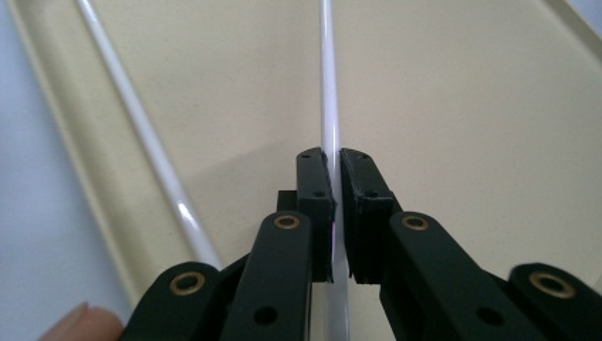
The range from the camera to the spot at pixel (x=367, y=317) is 4.7 inches.
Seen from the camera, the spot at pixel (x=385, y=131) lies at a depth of 6.3 inches.
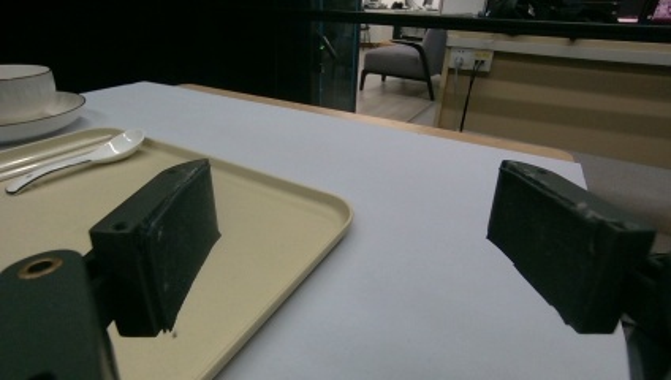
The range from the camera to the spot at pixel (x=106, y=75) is 37.4 inches.
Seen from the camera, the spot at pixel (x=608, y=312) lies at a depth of 2.9 inches.
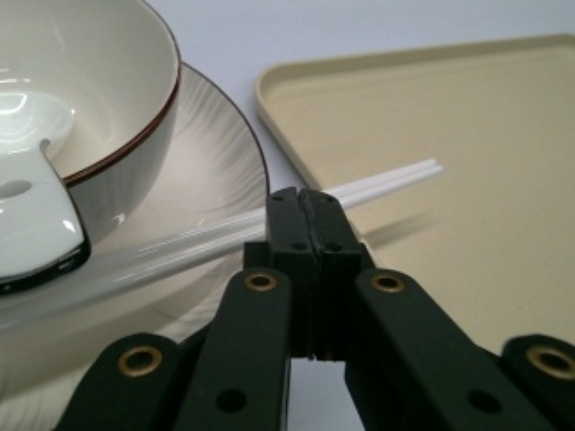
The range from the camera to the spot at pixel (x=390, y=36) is 12.9 inches.
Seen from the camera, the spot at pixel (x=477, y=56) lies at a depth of 13.1 inches.
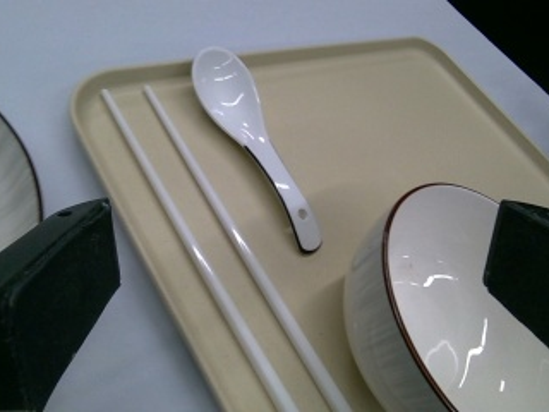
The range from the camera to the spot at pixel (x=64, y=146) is 7.1 inches.
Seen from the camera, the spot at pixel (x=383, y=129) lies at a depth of 11.7 inches.
